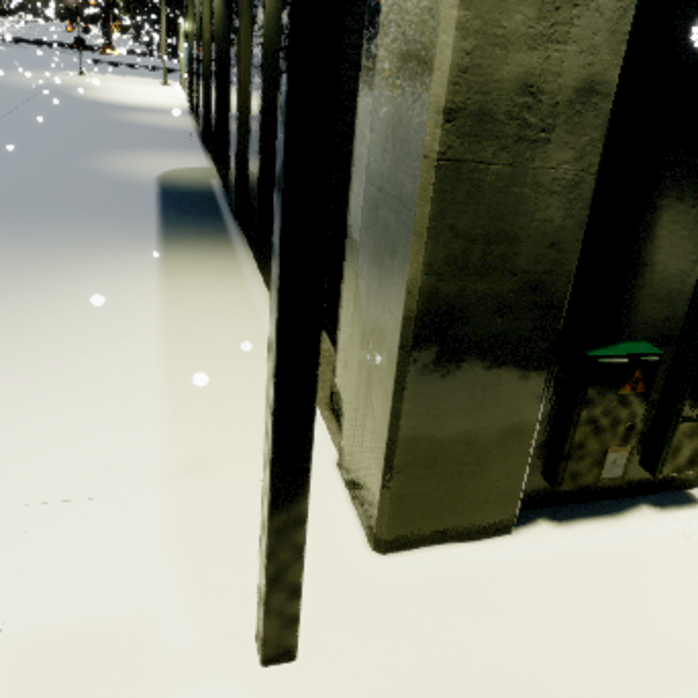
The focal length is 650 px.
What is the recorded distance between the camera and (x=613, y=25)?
9.71 feet

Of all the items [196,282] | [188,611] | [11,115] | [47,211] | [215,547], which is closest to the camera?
[188,611]

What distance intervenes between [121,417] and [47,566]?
5.21 ft

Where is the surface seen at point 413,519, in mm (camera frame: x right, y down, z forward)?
(409, 1038, 3977)

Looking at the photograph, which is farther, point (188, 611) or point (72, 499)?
point (72, 499)

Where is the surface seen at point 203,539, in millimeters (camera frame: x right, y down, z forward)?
(-862, 1155, 4074)

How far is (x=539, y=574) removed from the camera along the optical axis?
398cm

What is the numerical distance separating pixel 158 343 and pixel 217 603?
11.1 ft

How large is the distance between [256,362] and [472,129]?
3.76 m

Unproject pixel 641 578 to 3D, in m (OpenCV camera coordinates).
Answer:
(1.86, 1.45, 3.97)

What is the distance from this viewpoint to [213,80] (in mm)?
16759

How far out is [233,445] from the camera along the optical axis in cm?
501

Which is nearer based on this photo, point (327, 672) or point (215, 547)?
point (327, 672)

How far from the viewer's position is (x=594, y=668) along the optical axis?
11.1 ft

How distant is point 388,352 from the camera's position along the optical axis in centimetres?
364

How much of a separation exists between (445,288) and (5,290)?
5.80 m

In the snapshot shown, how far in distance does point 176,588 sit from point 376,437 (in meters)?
1.37

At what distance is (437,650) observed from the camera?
11.2ft

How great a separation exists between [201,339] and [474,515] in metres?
3.60

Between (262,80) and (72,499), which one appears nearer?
(72,499)

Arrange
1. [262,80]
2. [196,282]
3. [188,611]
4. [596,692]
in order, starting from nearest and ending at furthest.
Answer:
[596,692]
[188,611]
[196,282]
[262,80]

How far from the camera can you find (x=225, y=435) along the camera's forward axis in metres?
5.13

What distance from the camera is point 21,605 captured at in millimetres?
3558
